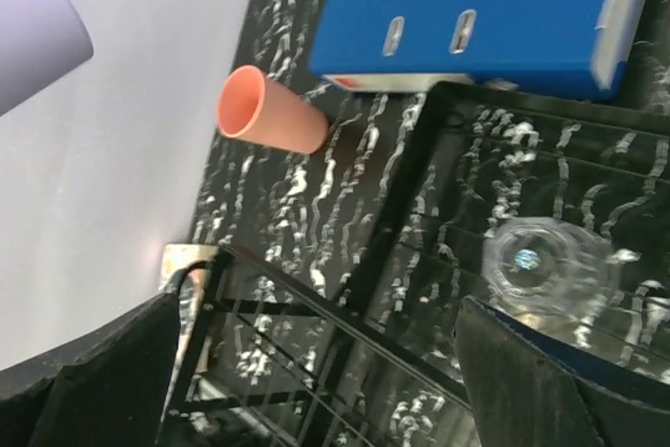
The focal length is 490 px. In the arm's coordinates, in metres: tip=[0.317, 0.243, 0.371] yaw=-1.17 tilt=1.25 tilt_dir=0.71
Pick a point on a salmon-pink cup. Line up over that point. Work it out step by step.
Salmon-pink cup: pixel (258, 112)
Spot straight below the gripper: (605, 345)
Error right in the picture ≈ -0.282 m
Error up in the picture ≈ 0.268 m
Picture right, in the arm's axes = (cos(yaw), sin(yaw)) = (cos(-1.17), sin(-1.17)) = (0.390, -0.921)
Picture up, in the arm's axes = (-sin(yaw), cos(yaw)) = (0.921, 0.390)
Move = error right * picture right + error up * picture up = -0.282 * (0.390, -0.921) + 0.268 * (0.921, 0.390) = (0.137, 0.364) m
New position = tip + move = (0.317, 0.243) + (0.137, 0.364) = (0.454, 0.607) m
Distance to move = sqrt(0.137^2 + 0.364^2) = 0.389 m
Lined up already (within 0.02 m)? 0.389 >= 0.02, so no
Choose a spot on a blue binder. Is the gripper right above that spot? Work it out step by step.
Blue binder: pixel (528, 14)
Spot straight below the gripper: (605, 345)
Error right in the picture ≈ 0.002 m
Error up in the picture ≈ 0.271 m
Picture right, in the arm's axes = (cos(yaw), sin(yaw)) = (cos(-1.17), sin(-1.17)) = (0.390, -0.921)
Picture up, in the arm's axes = (-sin(yaw), cos(yaw)) = (0.921, 0.390)
Move = error right * picture right + error up * picture up = 0.002 * (0.390, -0.921) + 0.271 * (0.921, 0.390) = (0.250, 0.104) m
New position = tip + move = (0.317, 0.243) + (0.250, 0.104) = (0.567, 0.347) m
Distance to move = sqrt(0.250^2 + 0.104^2) = 0.271 m
Lined up (within 0.02 m)? 0.271 >= 0.02, so no
